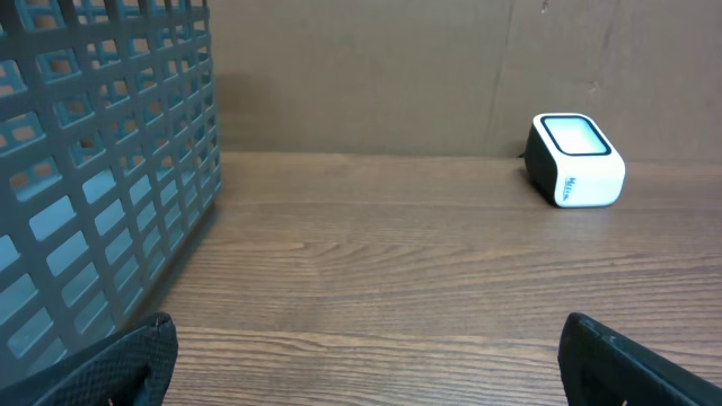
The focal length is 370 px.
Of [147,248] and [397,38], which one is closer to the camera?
[147,248]

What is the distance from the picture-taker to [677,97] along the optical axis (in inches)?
21.88

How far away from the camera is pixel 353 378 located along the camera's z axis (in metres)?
0.27

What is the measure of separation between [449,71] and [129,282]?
0.49 meters

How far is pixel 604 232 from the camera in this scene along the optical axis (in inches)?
16.78

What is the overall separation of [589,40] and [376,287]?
0.48 m

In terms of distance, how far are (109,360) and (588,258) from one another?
0.43 meters

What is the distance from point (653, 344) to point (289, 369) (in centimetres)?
28.9

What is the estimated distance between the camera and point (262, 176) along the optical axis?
548 millimetres

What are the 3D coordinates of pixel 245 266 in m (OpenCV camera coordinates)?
(-0.118, 0.063, 0.371)

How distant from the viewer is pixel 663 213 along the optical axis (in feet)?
1.51

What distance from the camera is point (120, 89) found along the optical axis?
245 mm

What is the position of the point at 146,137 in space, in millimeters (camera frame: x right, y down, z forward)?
(-155, -48, 261)

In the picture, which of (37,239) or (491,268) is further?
(491,268)

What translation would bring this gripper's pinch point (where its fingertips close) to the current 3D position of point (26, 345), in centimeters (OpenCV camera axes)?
(-17.2, 3.9, 9.2)

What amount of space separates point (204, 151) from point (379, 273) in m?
0.22

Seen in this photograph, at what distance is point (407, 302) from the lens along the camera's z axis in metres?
0.33

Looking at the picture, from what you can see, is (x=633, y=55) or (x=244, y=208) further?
(x=633, y=55)

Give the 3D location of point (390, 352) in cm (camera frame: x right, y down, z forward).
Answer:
(2.2, 11.5, 28.4)

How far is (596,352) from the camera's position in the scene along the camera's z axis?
7.5 centimetres

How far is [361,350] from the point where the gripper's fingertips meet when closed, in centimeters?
20.7

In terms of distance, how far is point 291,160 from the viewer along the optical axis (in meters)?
0.60

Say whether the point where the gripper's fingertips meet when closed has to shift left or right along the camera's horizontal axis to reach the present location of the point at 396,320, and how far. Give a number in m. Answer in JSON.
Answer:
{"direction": "right", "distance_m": 0.030}

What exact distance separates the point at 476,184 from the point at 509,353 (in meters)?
0.29

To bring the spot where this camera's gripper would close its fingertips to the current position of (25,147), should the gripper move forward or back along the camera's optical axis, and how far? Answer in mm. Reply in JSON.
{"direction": "forward", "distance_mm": 70}

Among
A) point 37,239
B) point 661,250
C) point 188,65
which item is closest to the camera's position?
point 37,239

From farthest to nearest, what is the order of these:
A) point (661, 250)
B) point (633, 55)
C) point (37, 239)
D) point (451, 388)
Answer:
1. point (633, 55)
2. point (661, 250)
3. point (451, 388)
4. point (37, 239)
